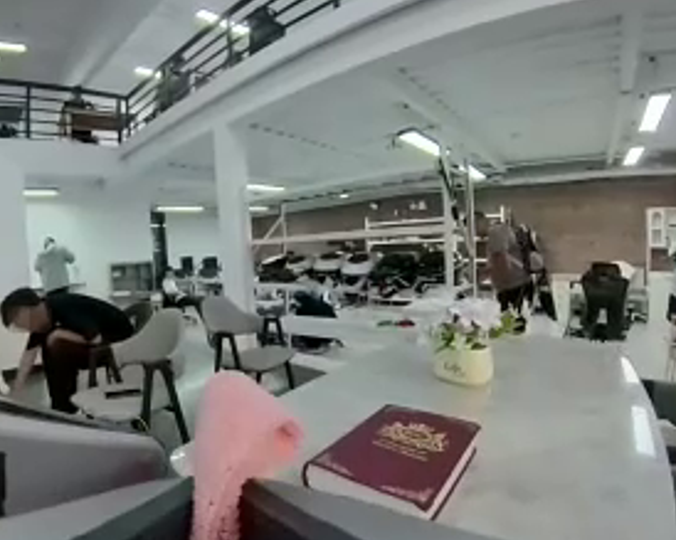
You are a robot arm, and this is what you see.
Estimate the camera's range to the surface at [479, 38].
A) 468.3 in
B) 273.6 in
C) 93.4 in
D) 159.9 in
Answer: C
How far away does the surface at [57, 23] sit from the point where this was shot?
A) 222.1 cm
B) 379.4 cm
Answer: B
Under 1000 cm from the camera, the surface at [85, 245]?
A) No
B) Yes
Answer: B
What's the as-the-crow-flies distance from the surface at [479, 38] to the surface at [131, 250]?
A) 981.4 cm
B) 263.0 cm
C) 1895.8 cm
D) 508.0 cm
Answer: D
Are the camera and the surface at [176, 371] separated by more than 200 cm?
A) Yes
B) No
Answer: B
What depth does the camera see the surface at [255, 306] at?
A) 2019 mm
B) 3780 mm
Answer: B
